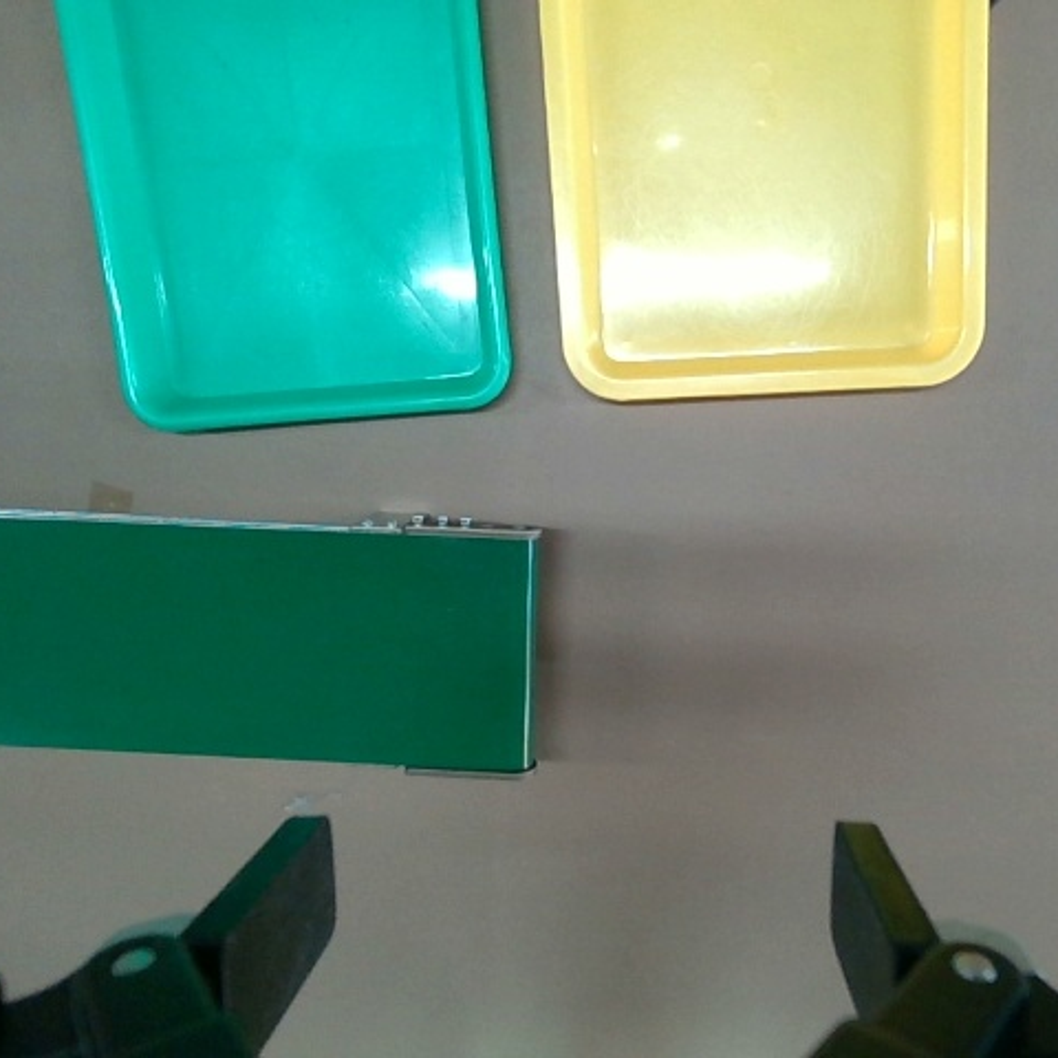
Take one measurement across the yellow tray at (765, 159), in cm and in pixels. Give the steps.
True size ≈ 26.3 cm
Edges: (556, 200), (984, 200)
Size in pixels = 984 − 556 = 428 px
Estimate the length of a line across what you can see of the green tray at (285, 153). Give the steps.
True size ≈ 25.1 cm
Edges: (96, 220), (493, 182)
Size in pixels = √((493 − 96)² + (220 − 182)²) = 399 px
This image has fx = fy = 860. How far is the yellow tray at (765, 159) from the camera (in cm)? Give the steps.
Depth = focal length × true size / size in pixels = 860 × 26.3 / 428 = 52.8 cm
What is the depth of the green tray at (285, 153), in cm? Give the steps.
Depth = focal length × true size / size in pixels = 860 × 25.1 / 399 = 54.1 cm
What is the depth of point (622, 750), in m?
0.607
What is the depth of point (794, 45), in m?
0.528
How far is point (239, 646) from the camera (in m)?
0.526
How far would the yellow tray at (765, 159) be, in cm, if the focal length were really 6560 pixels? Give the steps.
Depth = focal length × true size / size in pixels = 6560 × 26.3 / 428 = 403.1 cm
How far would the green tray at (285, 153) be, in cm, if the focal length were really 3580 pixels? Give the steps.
Depth = focal length × true size / size in pixels = 3580 × 25.1 / 399 = 225.2 cm
